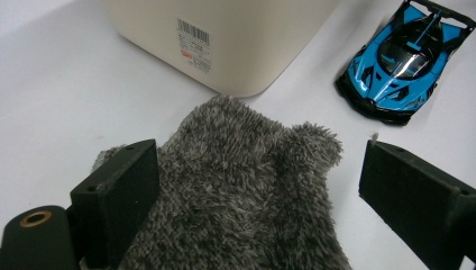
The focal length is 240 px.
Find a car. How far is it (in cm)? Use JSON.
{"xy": [385, 83], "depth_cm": 19.8}
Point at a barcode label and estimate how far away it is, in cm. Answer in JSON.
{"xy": [199, 34], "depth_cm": 15.4}
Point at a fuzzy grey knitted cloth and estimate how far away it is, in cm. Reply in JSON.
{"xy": [240, 216], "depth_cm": 12.7}
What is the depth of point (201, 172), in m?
0.135
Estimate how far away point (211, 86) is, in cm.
19.7
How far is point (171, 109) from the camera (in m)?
0.196
